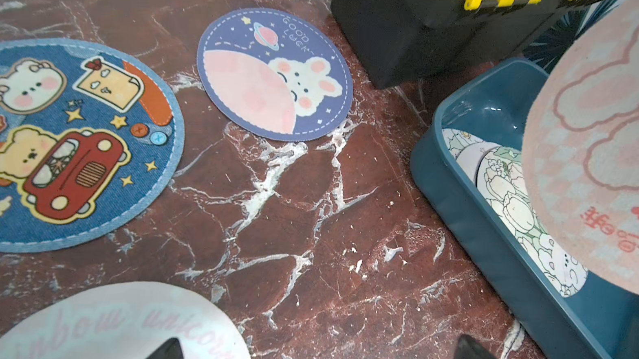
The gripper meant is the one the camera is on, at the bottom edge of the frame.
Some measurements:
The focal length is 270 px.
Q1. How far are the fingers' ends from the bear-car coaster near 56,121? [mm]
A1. 269

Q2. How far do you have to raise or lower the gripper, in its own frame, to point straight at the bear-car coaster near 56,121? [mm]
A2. up 36

